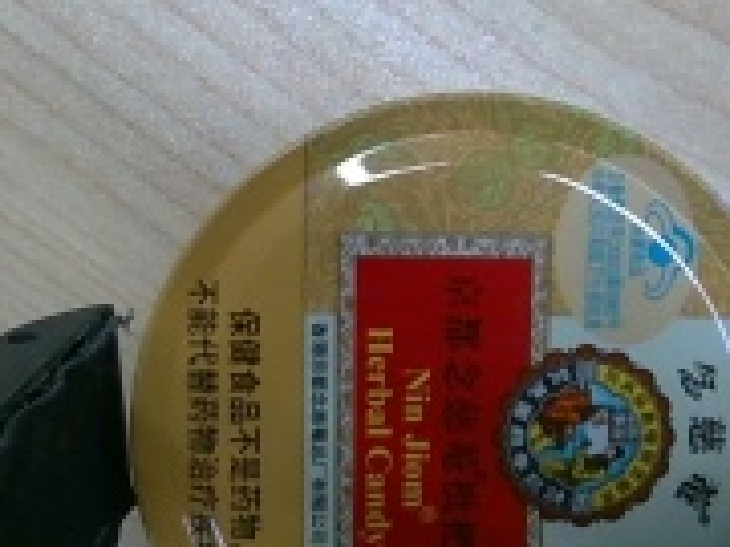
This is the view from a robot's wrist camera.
So how far away from us is the point at (723, 512) in this picture (inches)?
3.5 in
Distance, the round candy tin at (468, 423) to the point at (294, 232) (inches)?
1.0 in
Could you estimate how far the round candy tin at (468, 423) is from the camera (inches)?
3.5 in
Need depth of the point at (127, 30) from the camera. Measure in inches.
4.4 in
Need to know how much deeper the point at (50, 14) is than the point at (440, 164). Measure in inches.
1.0 in
